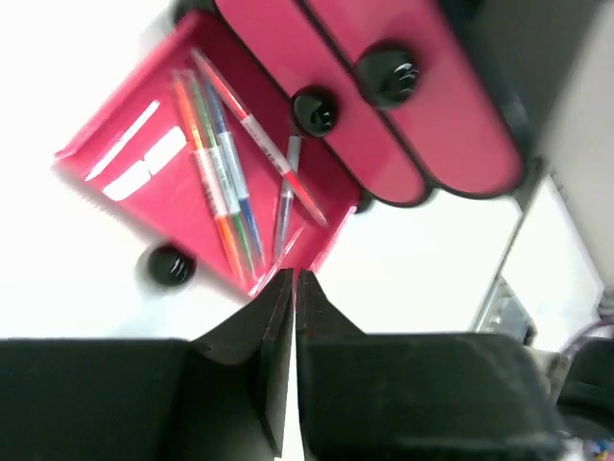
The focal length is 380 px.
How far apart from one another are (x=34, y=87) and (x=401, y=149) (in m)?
0.221

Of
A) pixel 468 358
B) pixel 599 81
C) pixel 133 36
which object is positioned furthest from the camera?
pixel 599 81

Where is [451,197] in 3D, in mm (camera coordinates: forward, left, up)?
(444, -166, 40)

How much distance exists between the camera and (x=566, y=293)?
1.948 feet

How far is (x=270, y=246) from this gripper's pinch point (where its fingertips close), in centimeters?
14.7

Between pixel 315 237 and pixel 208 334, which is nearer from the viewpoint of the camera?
pixel 208 334

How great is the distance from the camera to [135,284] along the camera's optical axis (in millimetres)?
247

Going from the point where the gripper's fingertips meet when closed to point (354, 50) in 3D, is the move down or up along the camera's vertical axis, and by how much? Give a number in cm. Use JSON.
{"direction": "up", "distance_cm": 10.8}

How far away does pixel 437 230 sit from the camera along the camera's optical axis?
426 mm

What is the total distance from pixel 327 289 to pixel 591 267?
1.884ft

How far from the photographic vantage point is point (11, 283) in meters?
0.211

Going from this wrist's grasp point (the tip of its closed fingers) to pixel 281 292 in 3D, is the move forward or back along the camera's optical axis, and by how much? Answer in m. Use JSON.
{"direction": "back", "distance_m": 0.034}

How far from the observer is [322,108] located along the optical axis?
0.698 feet

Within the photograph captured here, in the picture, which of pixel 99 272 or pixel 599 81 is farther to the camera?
pixel 599 81

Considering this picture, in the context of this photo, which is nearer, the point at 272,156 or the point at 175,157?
the point at 175,157

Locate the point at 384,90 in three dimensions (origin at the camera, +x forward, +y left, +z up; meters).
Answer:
(0.167, -0.033, 0.063)

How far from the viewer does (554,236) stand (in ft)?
1.893

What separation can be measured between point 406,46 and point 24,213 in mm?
226

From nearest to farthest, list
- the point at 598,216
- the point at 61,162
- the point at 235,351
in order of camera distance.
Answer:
the point at 235,351, the point at 61,162, the point at 598,216

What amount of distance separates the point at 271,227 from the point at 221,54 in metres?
0.129

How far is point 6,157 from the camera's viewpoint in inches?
8.34

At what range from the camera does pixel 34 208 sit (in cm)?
21.8

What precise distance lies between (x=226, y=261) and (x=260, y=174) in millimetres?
71

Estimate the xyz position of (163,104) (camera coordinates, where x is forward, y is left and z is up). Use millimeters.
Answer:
(254, 100, 86)

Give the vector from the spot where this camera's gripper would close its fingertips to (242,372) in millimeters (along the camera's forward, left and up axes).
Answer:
(-97, 3, -1)

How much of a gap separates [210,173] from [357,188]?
11.2cm

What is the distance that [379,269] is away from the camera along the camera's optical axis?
14.65 inches
